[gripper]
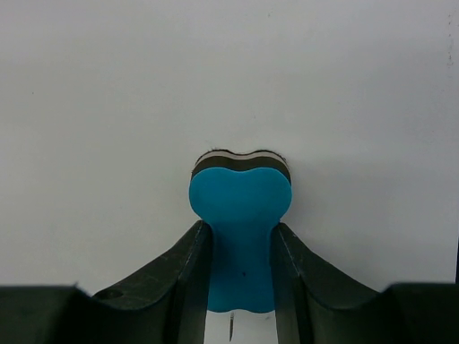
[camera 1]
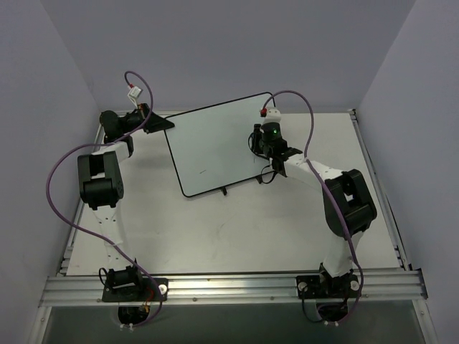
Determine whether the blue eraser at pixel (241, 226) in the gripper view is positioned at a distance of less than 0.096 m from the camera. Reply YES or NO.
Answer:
NO
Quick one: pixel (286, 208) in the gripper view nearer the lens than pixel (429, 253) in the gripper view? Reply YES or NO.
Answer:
YES
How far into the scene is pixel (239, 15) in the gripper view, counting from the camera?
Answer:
~0.131 m
